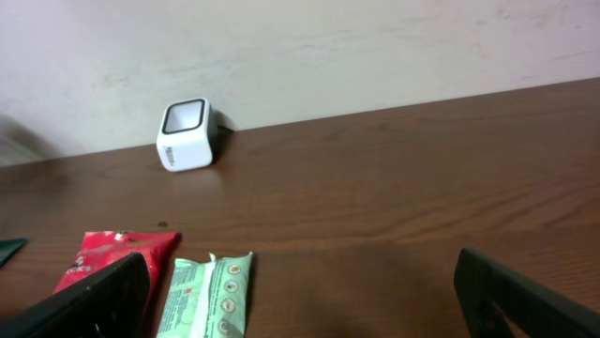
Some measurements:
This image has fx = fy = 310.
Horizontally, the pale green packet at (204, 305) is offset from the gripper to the left.
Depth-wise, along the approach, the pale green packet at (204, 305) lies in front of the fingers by 11.0 cm.
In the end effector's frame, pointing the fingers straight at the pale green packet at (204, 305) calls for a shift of 7.8 cm left and 13.9 cm down.
